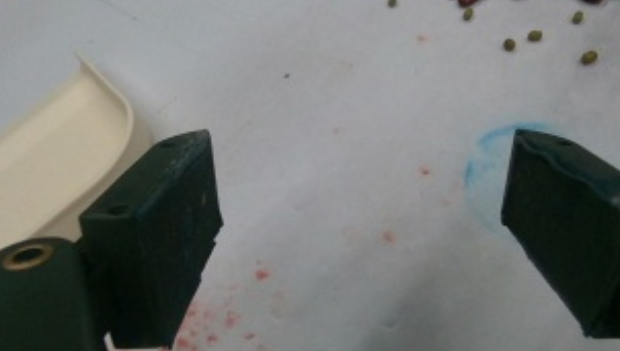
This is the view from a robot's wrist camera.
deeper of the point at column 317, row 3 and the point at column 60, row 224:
The point at column 317, row 3.
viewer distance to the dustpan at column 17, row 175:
22 cm.
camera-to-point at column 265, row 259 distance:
16 cm.
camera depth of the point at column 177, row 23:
26 cm.
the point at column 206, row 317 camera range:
15 cm.
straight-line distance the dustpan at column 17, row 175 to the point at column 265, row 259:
14 cm.
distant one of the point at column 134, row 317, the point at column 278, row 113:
The point at column 278, row 113.
